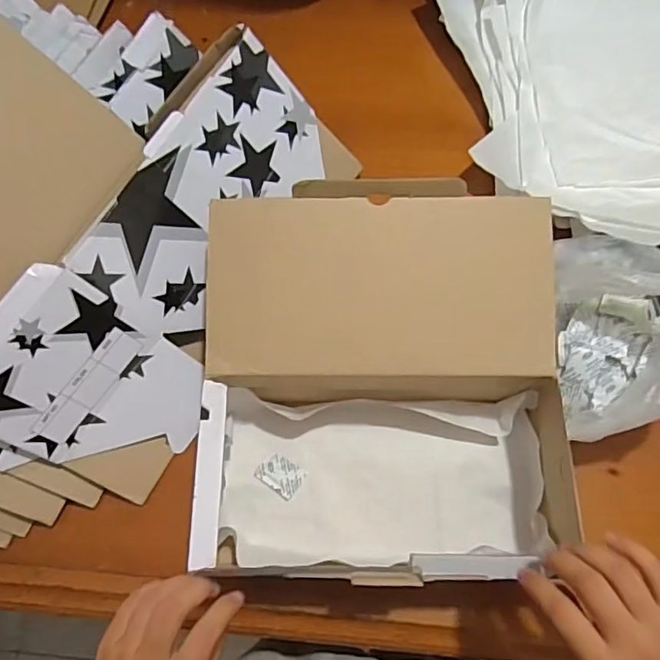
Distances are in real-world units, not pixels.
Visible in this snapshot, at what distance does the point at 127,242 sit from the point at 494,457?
0.377 metres

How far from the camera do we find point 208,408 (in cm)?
42.5

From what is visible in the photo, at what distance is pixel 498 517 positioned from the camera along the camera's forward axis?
480mm

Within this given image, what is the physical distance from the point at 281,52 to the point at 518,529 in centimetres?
59.5

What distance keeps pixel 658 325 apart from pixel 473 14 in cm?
41.9

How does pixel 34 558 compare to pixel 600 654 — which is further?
pixel 34 558

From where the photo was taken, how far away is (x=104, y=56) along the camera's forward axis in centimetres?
49.0

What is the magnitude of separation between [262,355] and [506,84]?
43.2cm

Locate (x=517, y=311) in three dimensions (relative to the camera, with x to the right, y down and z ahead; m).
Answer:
(0.148, -0.015, 0.425)

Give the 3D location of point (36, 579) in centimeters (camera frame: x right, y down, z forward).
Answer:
(-25.2, 21.4, 46.1)

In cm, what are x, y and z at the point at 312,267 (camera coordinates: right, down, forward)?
(-1.4, -5.1, 44.2)

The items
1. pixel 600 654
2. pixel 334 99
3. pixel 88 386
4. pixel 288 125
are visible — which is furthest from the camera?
pixel 334 99

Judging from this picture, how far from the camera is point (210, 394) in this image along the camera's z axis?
16.74 inches

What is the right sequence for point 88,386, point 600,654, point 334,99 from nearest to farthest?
point 600,654, point 88,386, point 334,99

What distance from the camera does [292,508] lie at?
48.6cm

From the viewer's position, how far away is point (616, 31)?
619 mm

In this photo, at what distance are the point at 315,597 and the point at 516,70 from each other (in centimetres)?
59.2

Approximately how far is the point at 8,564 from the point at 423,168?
0.557 meters

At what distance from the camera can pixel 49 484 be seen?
475mm

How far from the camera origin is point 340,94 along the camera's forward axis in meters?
0.646

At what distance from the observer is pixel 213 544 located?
389 millimetres

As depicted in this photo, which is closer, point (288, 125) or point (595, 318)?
point (595, 318)

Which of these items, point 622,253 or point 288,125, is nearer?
point 622,253
